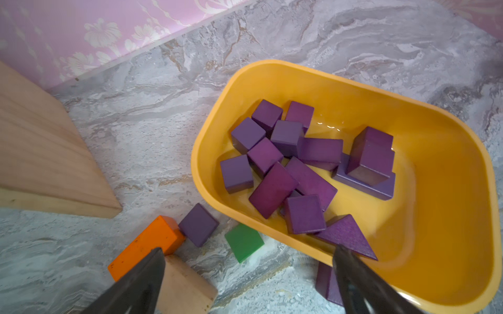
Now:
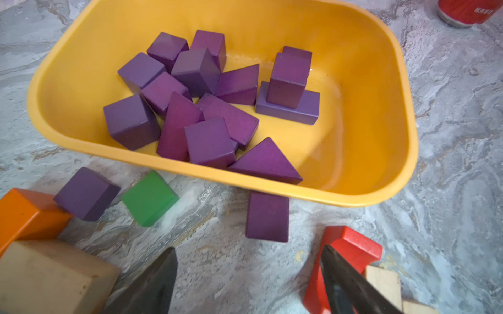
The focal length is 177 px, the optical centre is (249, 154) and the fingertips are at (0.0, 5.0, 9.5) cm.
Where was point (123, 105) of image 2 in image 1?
[235, 163]
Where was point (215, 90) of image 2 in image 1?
[300, 154]
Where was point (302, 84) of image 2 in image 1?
[388, 175]
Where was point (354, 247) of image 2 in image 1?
out of view
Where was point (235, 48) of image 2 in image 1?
[319, 116]
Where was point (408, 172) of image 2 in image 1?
[490, 294]
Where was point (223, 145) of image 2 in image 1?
[317, 221]
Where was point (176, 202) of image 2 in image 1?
[261, 246]
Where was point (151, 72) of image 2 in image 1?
[256, 137]
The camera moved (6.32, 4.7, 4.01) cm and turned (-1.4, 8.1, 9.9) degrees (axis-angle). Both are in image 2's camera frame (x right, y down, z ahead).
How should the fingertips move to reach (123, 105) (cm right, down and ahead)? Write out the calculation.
Same point in image 1: (235, 163)
Lens distortion: small
Without the rotation = (235, 163) rotated by (1.4, -8.1, -9.9) degrees = (211, 163)
Parallax in x = 211 - 123 = 88 px
Pixels from centre = 211 - 249 = -38 px
Depth = (focal length · move right - pixels from centre · move ahead) / parallax = (177 · 6.32 - (-38) · 4.01) / 88 = (1118.64 - (-152.38)) / 88 = 1271.02 / 88 = 14.4 cm
Right of the camera ≈ -10.3 cm
Down from the camera ≈ -3.7 cm
Offset = (right, down, depth) - fingertips = (-10.3, -3.7, 14.4) - (0.0, 5.0, 9.5) = (-10.3, -8.7, 4.9) cm
Is that point where the fingertips would close? no
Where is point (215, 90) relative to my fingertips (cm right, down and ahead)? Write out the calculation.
Same point in image 1: (300, 154)
Lens distortion: small
Without the rotation = (300, 154) rotated by (1.4, -8.1, -9.9) degrees = (273, 143)
Parallax in x = 273 - 215 = 58 px
Pixels from centre = 273 - 249 = 24 px
Depth = (focal length · move right - pixels from centre · move ahead) / parallax = (177 · 6.32 - 24 · 4.01) / 58 = (1118.64 - 96.24) / 58 = 1022.4 / 58 = 17.6 cm
Right of the camera ≈ -3.4 cm
Down from the camera ≈ -5.9 cm
Offset = (right, down, depth) - fingertips = (-3.4, -5.9, 17.6) - (0.0, 5.0, 9.5) = (-3.4, -10.9, 8.1) cm
Is that point where the fingertips would close? no
